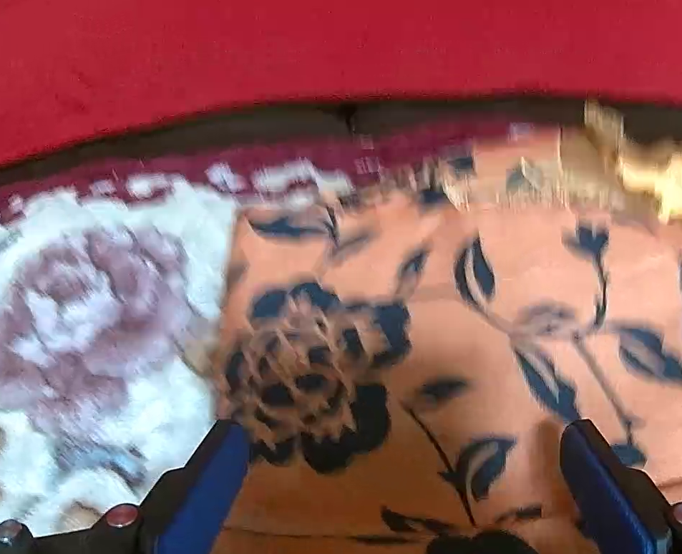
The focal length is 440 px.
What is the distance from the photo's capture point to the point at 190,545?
7.4cm

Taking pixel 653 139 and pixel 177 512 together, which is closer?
pixel 177 512

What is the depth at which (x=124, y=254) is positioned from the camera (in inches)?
9.49

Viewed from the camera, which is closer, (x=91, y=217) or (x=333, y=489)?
(x=333, y=489)

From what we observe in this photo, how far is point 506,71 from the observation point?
30.5 centimetres

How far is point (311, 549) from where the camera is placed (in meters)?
0.119

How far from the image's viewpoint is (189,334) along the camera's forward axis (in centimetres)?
20.1

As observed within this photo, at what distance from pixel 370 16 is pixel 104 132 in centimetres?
25.6

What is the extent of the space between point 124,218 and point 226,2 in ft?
0.690

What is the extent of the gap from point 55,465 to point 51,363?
57mm

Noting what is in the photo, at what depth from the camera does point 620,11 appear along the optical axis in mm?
274

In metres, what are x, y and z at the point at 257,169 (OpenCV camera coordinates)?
(-0.060, -0.075, 0.301)

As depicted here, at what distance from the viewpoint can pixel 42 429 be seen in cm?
16.4

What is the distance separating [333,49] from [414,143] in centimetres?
11.0

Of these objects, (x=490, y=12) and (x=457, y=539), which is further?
(x=490, y=12)

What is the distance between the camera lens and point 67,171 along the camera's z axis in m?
0.350

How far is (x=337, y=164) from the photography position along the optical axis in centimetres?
29.4

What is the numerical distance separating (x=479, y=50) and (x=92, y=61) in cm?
35.5

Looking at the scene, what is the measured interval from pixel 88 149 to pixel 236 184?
0.647 feet

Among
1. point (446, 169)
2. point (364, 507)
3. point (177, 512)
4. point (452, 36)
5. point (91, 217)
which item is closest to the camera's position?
point (177, 512)

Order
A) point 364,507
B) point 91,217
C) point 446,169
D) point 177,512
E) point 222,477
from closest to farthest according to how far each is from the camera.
point 177,512, point 222,477, point 364,507, point 446,169, point 91,217

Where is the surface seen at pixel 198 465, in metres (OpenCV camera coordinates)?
(-0.035, 0.044, 0.094)

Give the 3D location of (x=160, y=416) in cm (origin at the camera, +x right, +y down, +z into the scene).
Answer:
(-8.0, 5.9, 17.3)
